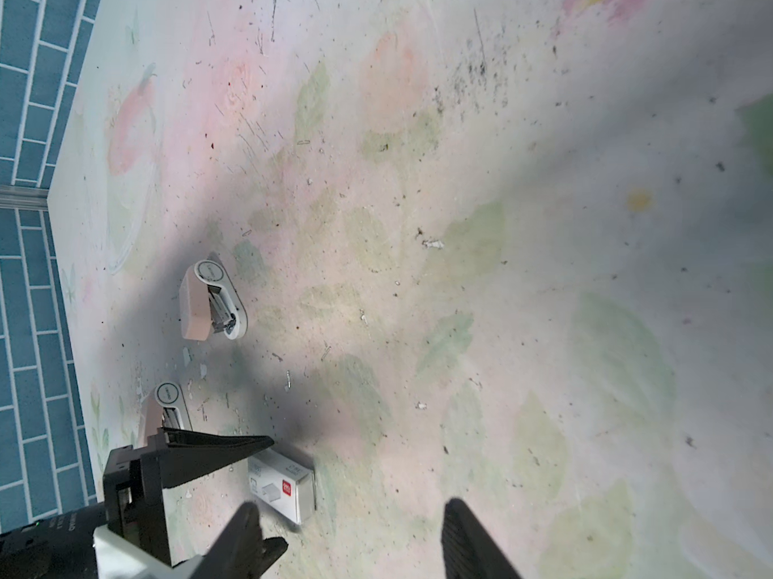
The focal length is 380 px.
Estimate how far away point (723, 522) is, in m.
0.124
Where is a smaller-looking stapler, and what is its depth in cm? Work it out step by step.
Location: (210, 304)
Endpoints: (209, 260), (214, 331)
Span in the image = √((214 − 209)² + (331 − 260)²) = 71 px
True span ≈ 5.6 cm
Distance from the camera = focal length × true span / span in the image = 380 × 5.6 / 71 = 30.0 cm
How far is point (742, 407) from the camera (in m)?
0.119
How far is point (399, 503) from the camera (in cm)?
21.5
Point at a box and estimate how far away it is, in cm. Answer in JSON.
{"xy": [282, 483], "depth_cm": 26.6}
